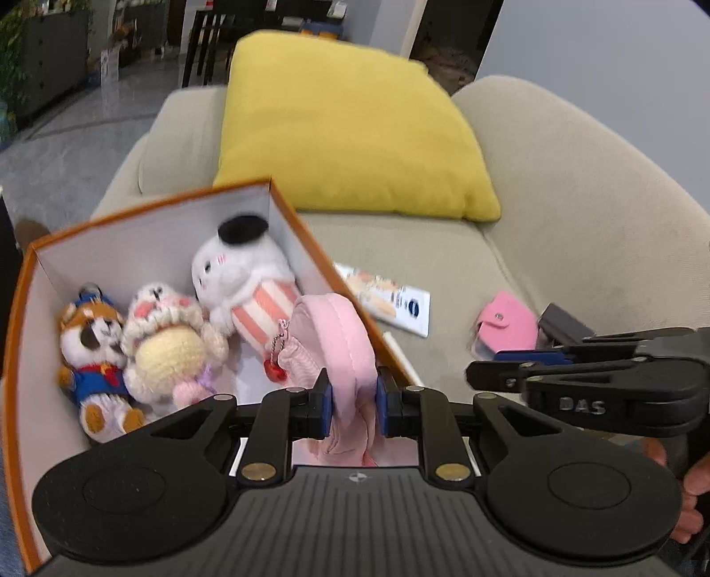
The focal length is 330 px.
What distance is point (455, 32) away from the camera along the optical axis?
96.27 inches

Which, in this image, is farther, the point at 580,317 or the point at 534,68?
the point at 534,68

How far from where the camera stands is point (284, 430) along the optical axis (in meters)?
0.076

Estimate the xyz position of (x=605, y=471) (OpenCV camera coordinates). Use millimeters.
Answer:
(54, 37, 47)

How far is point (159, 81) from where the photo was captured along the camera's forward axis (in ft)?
6.891

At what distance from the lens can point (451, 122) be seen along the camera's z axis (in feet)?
1.533

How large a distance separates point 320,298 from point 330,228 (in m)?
0.284

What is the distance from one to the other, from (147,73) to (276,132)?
11.749ft

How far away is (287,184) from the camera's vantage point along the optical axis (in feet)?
1.276

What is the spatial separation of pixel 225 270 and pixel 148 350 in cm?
7.8

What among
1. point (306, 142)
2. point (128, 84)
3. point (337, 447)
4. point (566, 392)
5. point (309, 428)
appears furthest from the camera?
point (128, 84)

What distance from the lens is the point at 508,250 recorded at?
0.486 metres

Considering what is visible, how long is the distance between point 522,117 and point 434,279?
38.7cm

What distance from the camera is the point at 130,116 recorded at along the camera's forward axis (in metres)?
1.486

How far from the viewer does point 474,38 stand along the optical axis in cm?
247.6

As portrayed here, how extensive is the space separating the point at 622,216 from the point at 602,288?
10.4 centimetres

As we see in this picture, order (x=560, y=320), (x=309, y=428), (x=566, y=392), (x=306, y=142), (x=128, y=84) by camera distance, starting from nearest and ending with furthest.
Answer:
(x=309, y=428) < (x=566, y=392) < (x=560, y=320) < (x=306, y=142) < (x=128, y=84)

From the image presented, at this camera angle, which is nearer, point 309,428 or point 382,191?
point 309,428

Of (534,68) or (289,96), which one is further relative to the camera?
(534,68)

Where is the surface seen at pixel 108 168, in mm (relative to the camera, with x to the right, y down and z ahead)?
(-1097, -570, 1071)

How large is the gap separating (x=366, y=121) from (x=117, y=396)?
43.1 centimetres

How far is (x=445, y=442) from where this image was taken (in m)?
0.070

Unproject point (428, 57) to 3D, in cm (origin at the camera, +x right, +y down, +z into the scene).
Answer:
(64.8, -210.5, 226.1)
